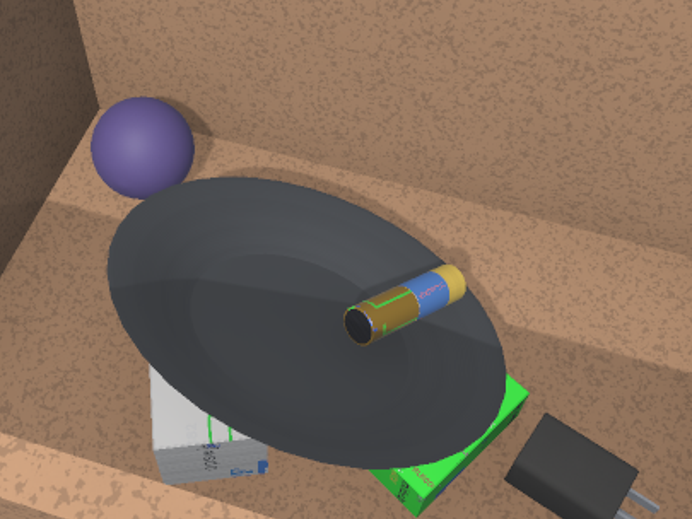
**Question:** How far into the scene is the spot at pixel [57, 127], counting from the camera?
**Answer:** 0.499 metres

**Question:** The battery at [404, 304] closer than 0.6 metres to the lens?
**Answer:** yes

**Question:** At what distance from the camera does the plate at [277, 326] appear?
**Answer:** 0.403 metres

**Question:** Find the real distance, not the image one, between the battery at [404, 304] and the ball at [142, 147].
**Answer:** 0.166 metres

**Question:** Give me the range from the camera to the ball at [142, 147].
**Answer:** 0.470 metres

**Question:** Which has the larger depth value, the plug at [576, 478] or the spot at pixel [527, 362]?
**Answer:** the spot at pixel [527, 362]

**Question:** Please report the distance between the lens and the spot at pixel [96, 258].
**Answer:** 0.489 metres

